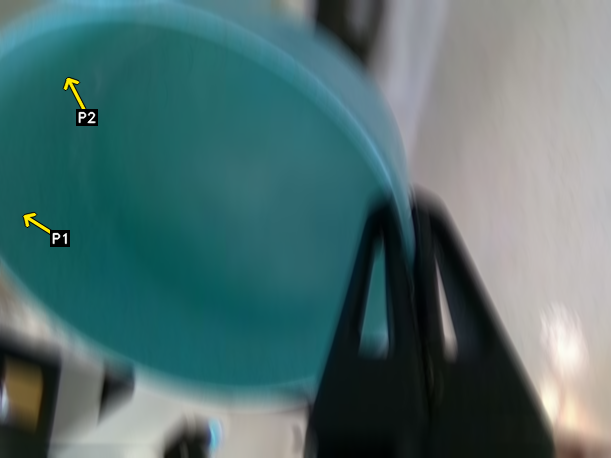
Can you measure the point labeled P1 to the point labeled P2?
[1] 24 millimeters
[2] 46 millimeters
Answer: [2]
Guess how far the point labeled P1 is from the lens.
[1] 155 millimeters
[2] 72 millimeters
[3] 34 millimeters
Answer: [1]
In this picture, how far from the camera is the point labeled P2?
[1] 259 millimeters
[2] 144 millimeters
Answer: [2]
